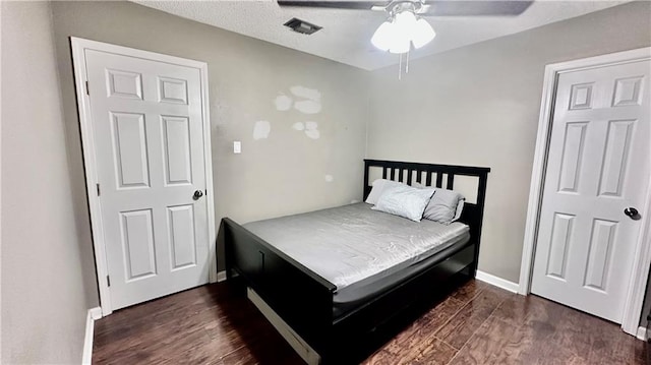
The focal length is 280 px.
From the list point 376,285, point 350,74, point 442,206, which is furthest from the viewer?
point 350,74

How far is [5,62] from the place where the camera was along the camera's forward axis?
0.84 meters

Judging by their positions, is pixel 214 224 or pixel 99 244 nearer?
pixel 99 244

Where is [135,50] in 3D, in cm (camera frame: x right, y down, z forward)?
(-145, -101, 211)

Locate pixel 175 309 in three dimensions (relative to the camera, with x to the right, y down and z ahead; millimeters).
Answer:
(-1243, 1054, 2279)

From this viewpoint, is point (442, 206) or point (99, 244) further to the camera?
point (442, 206)

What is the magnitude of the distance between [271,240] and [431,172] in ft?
6.50

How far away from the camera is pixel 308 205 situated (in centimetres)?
335

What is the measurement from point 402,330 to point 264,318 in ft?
3.47

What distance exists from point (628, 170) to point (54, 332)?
3544 millimetres

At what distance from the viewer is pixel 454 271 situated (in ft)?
8.36

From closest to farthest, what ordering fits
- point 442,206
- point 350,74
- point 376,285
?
1. point 376,285
2. point 442,206
3. point 350,74

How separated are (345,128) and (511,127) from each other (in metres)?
1.81

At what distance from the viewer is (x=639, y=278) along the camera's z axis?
199 centimetres

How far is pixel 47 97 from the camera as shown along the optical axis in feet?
4.75

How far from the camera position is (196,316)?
2193mm

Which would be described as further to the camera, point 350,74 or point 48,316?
point 350,74

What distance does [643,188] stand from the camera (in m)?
1.99

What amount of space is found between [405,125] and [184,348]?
3060mm

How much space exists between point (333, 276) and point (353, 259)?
269 millimetres

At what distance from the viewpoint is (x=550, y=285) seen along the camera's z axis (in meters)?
2.47

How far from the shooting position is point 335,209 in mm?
3354

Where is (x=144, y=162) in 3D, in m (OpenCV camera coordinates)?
(-1.47, -0.17, 2.24)
